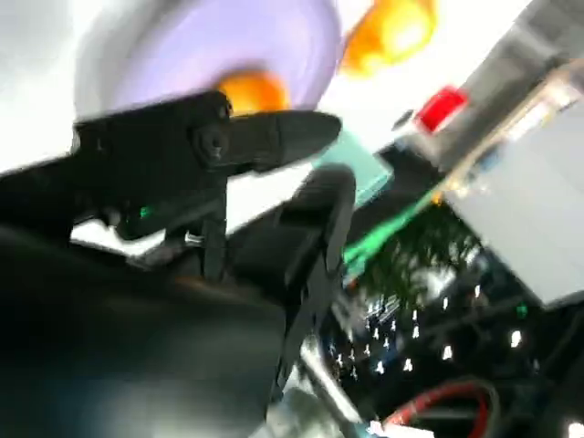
depth of the surface at (538,89): 1.43 meters
purple plate pixel: (237,45)
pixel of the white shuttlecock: White shuttlecock not visible
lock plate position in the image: No lock plate visible
